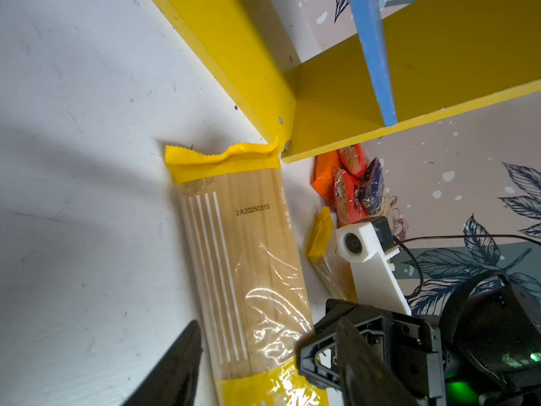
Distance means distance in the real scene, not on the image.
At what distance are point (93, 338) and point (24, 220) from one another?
2.57 inches

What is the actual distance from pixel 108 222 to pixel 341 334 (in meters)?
0.136

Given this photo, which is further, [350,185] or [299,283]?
[350,185]

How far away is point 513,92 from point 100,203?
0.324 m

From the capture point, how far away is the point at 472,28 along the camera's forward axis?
0.239 meters

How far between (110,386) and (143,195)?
0.336 ft

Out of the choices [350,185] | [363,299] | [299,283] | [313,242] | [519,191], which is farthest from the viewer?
[519,191]

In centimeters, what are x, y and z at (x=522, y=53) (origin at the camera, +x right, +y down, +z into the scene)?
(22.0, -12.2, 19.9)

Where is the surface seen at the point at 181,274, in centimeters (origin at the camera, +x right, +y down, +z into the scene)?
(-6.6, 4.9, 16.9)

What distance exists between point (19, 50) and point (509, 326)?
1.207 ft

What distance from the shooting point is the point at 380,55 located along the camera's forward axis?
18.8 cm

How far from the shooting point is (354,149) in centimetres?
38.7

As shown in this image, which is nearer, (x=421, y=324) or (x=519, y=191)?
(x=421, y=324)

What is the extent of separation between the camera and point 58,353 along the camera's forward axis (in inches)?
4.33

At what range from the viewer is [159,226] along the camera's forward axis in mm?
160

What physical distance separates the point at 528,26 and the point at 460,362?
0.297 meters

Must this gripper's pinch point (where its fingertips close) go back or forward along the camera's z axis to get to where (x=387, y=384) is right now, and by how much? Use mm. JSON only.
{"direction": "back", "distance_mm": 32}

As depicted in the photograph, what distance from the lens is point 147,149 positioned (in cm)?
15.9

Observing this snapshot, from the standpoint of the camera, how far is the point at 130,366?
0.134 m

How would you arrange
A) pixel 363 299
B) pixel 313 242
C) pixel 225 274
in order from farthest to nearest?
pixel 313 242 > pixel 363 299 > pixel 225 274

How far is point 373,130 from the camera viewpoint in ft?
0.828

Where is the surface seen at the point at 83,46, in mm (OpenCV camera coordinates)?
(-113, -88, 134)

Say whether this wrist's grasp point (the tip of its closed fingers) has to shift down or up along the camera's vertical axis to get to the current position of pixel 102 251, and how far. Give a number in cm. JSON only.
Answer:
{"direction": "up", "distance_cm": 2.3}

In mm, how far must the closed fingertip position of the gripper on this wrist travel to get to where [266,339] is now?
77

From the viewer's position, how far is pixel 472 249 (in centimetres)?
63.1

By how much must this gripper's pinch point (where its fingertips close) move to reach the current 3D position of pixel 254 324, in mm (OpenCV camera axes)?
(-9, 30, 65)
